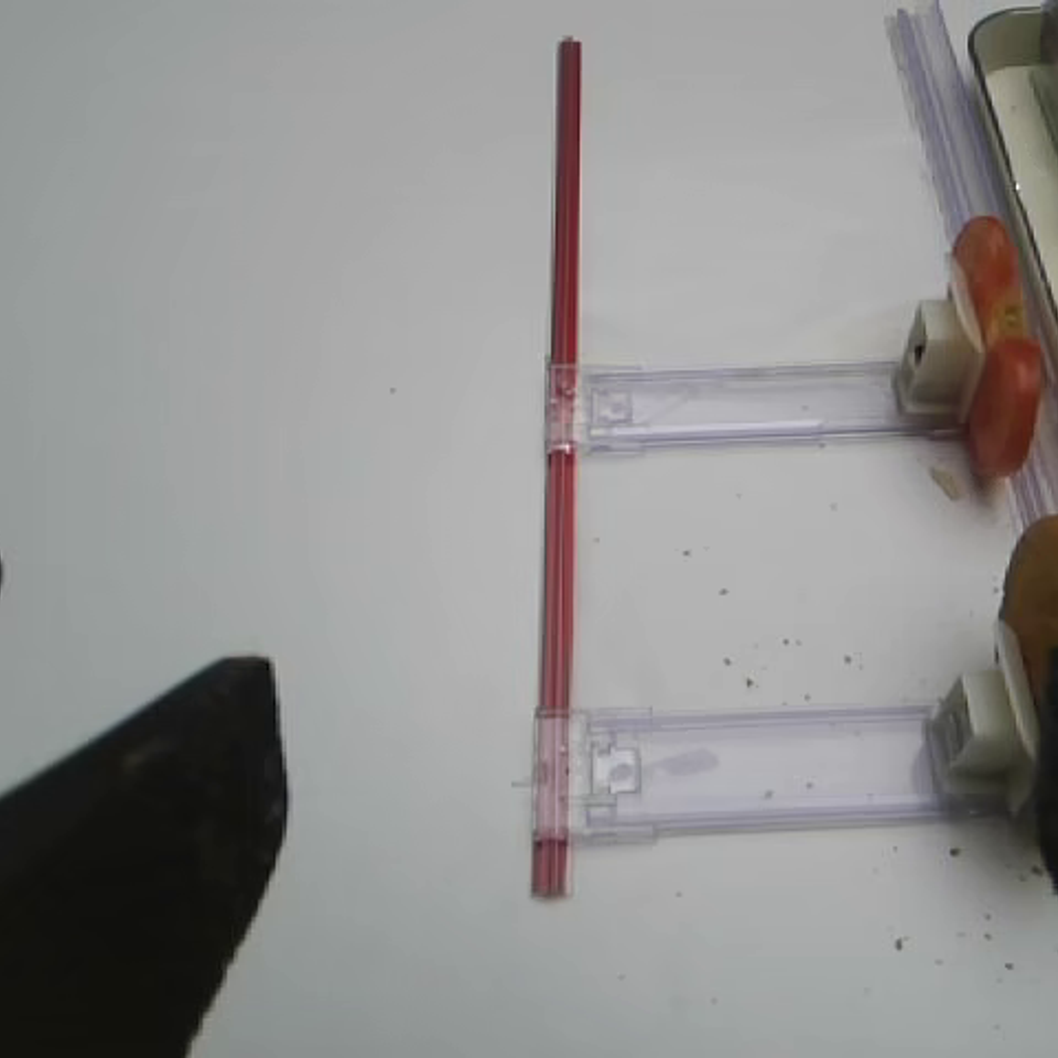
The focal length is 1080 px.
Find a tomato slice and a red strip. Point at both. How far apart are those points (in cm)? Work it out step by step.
Tomato slice: at (1001, 413), depth ≈ 34.5 cm
Red strip: at (556, 651), depth ≈ 35.4 cm
Gap in the image plane ≈ 16.3 cm
Depth gap = 35.4 − 34.5 = 0.9 cm
Straight-line distance = √(gap in the image plane² + depth gap²) = √(16.3² + 0.9²) = 16.3 cm
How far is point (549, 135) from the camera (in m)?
0.49
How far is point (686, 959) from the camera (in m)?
0.30
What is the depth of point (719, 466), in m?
0.39
